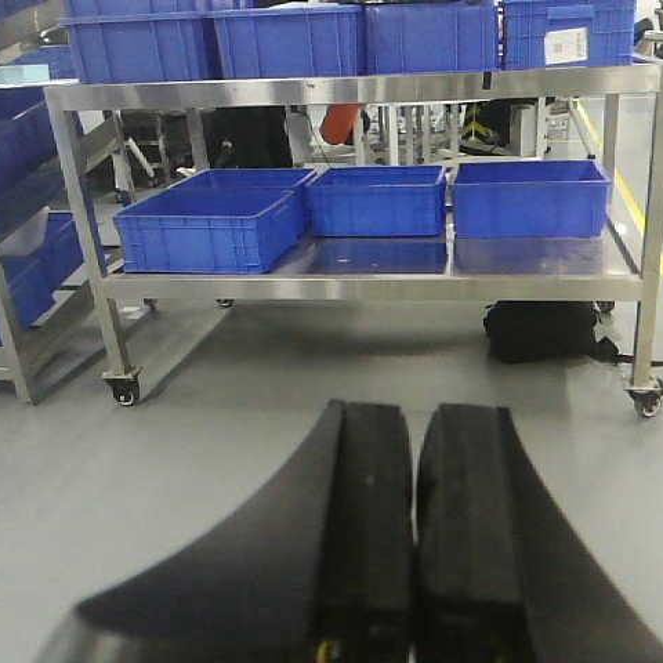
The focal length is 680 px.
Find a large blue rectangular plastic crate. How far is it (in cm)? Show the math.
Pixel: (503, 199)
Opposite edges: (453, 198), (607, 198)
Span in pixels = 607 - 453 = 154 px
Actual span ≈ 42.8 cm
Distance = focal length * actual span / span in pixels = 680 * 42.8 / 154 = 189.0 cm
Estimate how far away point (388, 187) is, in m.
1.988
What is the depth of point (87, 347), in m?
2.275
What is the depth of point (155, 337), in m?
2.317
